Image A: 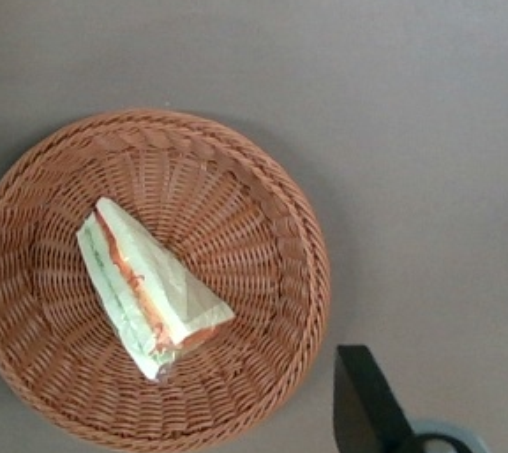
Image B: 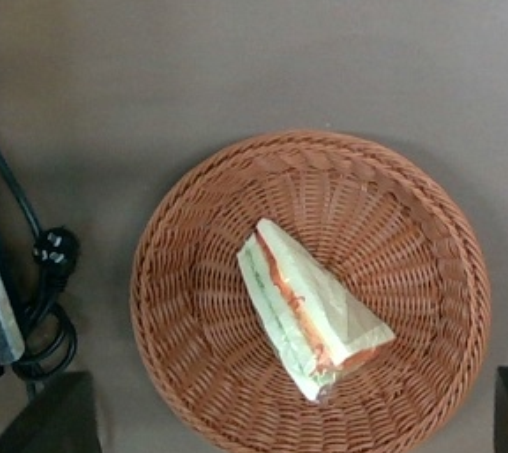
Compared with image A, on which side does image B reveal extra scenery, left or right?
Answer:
Left.
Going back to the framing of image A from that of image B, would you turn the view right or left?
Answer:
Right.
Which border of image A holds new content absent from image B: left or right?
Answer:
Right.
